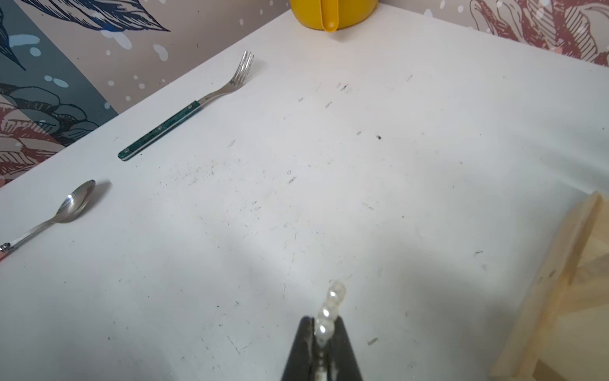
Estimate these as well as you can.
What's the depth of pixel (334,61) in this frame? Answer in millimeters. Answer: about 386 mm
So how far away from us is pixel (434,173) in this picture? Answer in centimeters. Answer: about 25.9 cm
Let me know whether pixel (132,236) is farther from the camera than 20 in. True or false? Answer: false
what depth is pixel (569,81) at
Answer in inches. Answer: about 11.5 in
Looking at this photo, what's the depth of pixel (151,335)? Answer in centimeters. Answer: about 22.6 cm
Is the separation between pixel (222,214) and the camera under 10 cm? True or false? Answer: false
